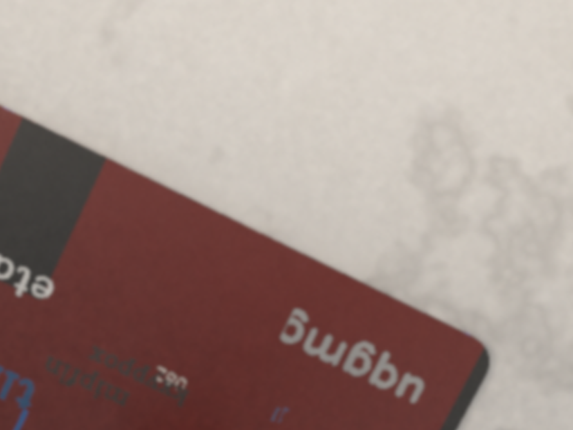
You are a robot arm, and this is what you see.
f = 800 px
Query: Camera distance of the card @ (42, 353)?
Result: 8.9cm
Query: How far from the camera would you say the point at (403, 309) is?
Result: 9.0cm
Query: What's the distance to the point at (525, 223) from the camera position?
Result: 9.1cm
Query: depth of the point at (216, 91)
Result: 8.8cm
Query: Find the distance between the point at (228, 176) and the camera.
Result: 8.9cm
